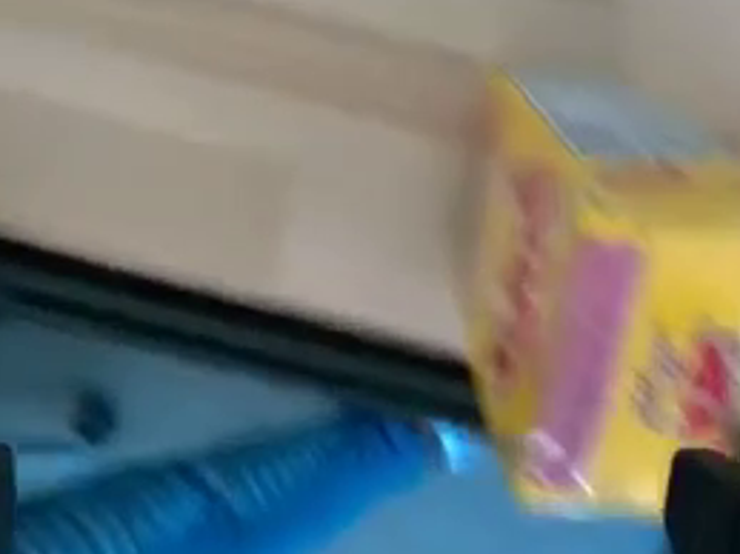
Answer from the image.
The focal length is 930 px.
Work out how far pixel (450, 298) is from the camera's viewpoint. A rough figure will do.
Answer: 0.31 m
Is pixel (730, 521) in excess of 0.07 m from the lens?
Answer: yes
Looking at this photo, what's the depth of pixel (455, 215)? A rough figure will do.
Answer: 0.30 m
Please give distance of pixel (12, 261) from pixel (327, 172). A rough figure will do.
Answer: 0.11 m
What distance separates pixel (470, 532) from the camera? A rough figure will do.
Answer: 1.22 m
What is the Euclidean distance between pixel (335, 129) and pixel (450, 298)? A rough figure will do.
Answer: 0.07 m
